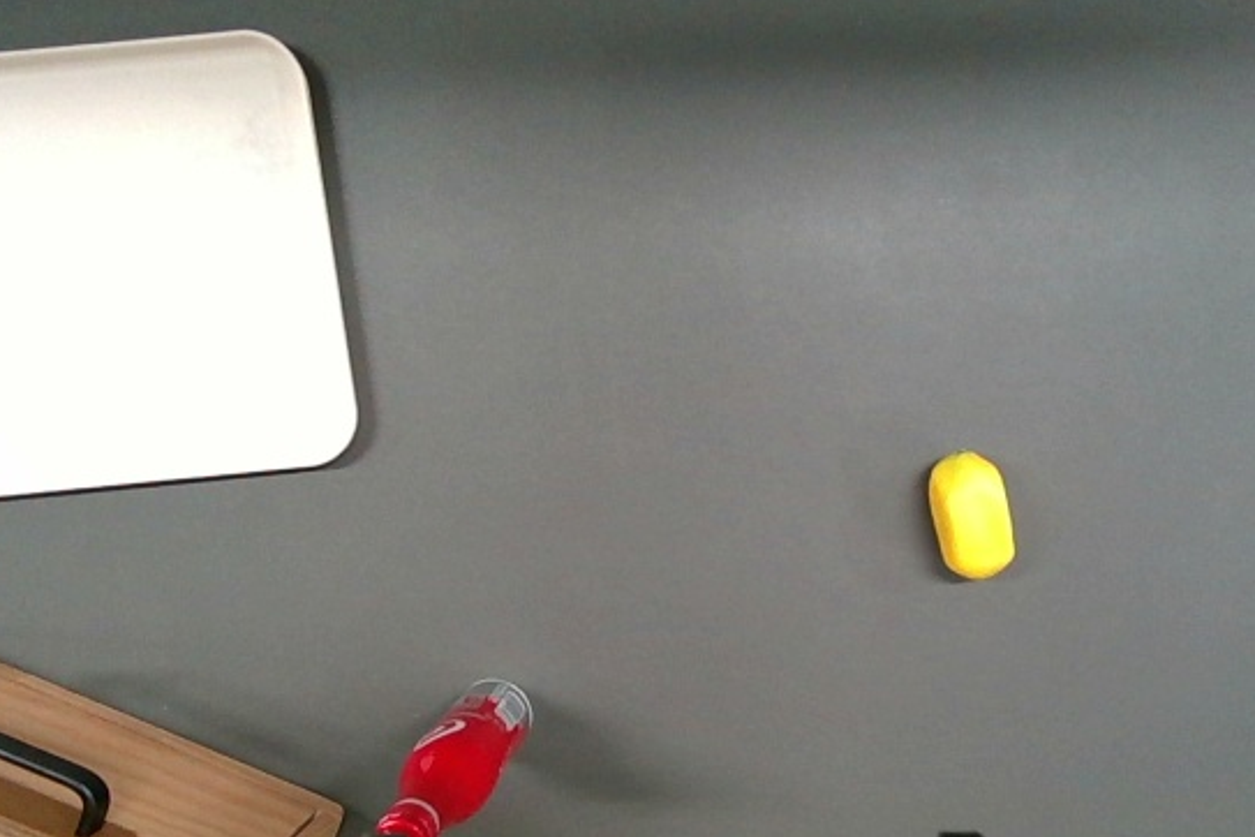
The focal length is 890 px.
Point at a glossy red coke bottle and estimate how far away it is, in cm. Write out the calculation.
Pixel: (449, 775)
Endpoints: (422, 741), (490, 793)
Size in the image = √((490 − 422)² + (793 − 741)²) = 86 px
True size ≈ 5.0 cm
Depth = focal length × true size ÷ size in the image = 890 × 5.0 ÷ 86 = 51.7 cm
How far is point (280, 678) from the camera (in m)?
0.61
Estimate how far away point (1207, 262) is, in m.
0.58
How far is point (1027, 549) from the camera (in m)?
0.61
